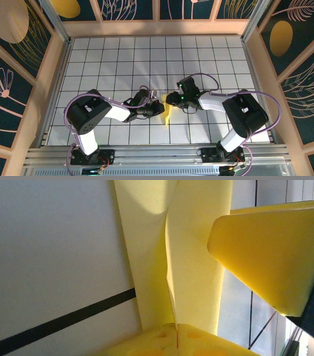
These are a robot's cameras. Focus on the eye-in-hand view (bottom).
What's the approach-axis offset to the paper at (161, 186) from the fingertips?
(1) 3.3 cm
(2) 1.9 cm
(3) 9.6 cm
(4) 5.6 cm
(2) 1.9 cm
